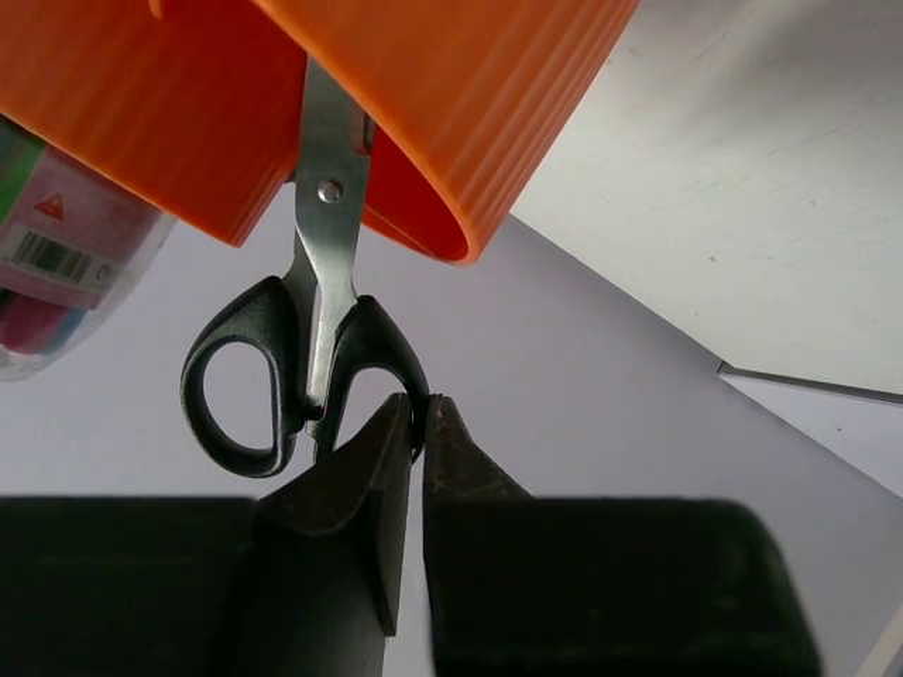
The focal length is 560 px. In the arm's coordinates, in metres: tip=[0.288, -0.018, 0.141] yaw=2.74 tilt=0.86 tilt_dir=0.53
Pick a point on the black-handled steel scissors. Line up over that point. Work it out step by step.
Black-handled steel scissors: pixel (271, 318)
Where the gripper would land: (691, 14)
Gap right in the picture ≈ -0.045 m
Gap up in the picture ≈ 0.007 m (measured in the arm's xy plane; from this camera angle, the point appears below the landing spot)
Picture right, in the arm's axes = (cos(yaw), sin(yaw)) = (cos(2.74), sin(2.74)) = (-0.920, 0.391)
Picture up, in the arm's axes = (-sin(yaw), cos(yaw)) = (-0.391, -0.920)
Move = gap right × picture right + gap up × picture up = -0.045 × (-0.920, 0.391) + 0.007 × (-0.391, -0.920) = (0.039, -0.024) m
New position = tip + move = (0.288, -0.018) + (0.039, -0.024) = (0.327, -0.042) m
Length of the move = √(0.039² + (-0.024)²) = 0.046 m
Already lined up (within 0.02 m)? 0.046 ≥ 0.02, so no
